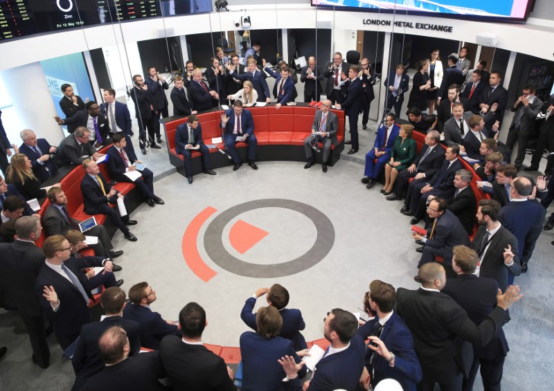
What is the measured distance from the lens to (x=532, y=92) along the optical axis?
6832 millimetres

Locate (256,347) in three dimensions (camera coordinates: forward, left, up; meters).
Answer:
(2.89, 0.15, -1.11)

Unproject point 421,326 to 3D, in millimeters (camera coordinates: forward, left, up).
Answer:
(3188, -1162, -1053)

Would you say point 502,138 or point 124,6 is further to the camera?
point 124,6

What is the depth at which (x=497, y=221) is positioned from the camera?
411 cm

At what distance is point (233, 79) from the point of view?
32.6 ft

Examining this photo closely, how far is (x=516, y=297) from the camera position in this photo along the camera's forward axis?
301cm

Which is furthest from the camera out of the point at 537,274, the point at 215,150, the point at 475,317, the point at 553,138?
the point at 215,150

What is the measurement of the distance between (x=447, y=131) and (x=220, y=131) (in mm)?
4628

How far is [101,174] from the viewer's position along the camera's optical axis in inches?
264

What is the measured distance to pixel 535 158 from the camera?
285 inches

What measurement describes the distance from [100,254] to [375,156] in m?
4.96

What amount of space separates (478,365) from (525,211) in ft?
6.17

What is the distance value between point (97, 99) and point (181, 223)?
19.3ft

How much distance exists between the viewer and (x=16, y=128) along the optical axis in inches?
429

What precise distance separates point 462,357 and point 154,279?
3987 mm

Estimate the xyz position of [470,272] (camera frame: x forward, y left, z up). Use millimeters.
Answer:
(3391, -1657, -658)

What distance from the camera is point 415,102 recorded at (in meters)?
9.19

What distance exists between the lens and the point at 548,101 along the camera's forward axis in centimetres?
681

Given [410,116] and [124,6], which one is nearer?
[410,116]

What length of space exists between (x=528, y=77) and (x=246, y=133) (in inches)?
242

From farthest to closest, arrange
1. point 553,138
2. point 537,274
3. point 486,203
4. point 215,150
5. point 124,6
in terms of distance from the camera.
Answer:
point 124,6, point 215,150, point 553,138, point 537,274, point 486,203
